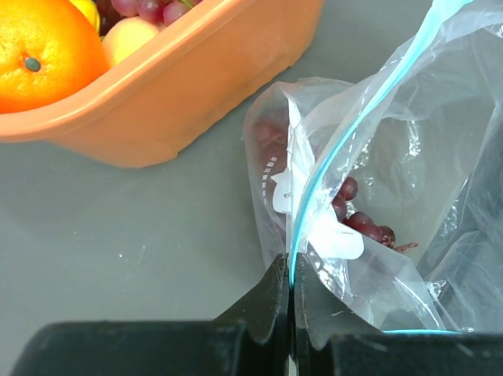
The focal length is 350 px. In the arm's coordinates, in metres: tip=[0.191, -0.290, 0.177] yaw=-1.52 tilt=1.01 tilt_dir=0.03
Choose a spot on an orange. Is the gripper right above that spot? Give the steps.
Orange: at (49, 49)
Where the gripper would land: (289, 263)
Error right in the picture ≈ -0.121 m
Error up in the picture ≈ 0.105 m
Picture right, in the arm's axes = (cos(yaw), sin(yaw)) = (cos(-1.52), sin(-1.52)) = (0.051, -0.999)
Picture up, in the arm's axes = (-sin(yaw), cos(yaw)) = (0.999, 0.051)
Move = error right × picture right + error up × picture up = -0.121 × (0.051, -0.999) + 0.105 × (0.999, 0.051) = (0.099, 0.126) m
Goal = tip + move = (0.191, -0.290) + (0.099, 0.126) = (0.290, -0.164) m
Distance to move = √(0.099² + 0.126²) = 0.160 m
Lined up (within 0.02 m)? 0.160 ≥ 0.02, so no
